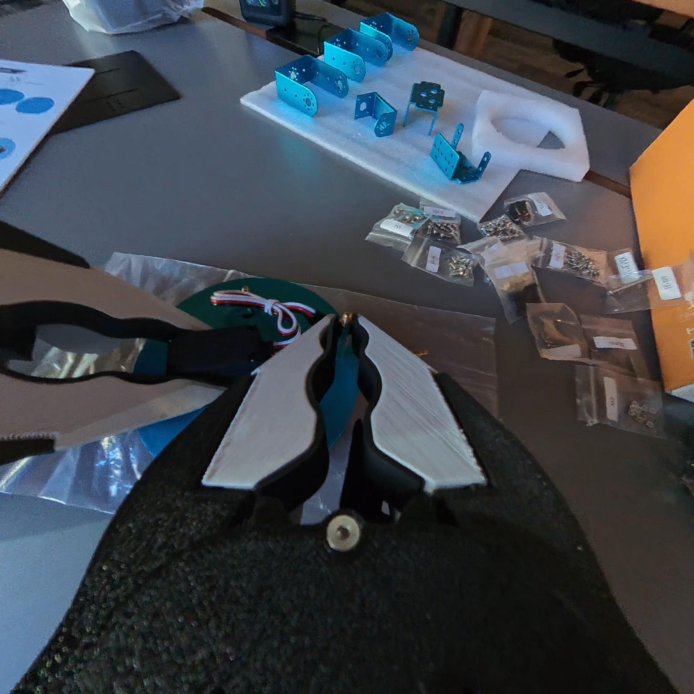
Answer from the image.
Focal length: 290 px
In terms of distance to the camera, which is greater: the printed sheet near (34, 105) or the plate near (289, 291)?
The printed sheet is further.
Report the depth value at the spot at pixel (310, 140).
Somewhere near 32.4 cm.
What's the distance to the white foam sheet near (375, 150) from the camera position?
Depth: 31.6 cm.
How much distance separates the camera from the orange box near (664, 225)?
That's 25.7 cm.
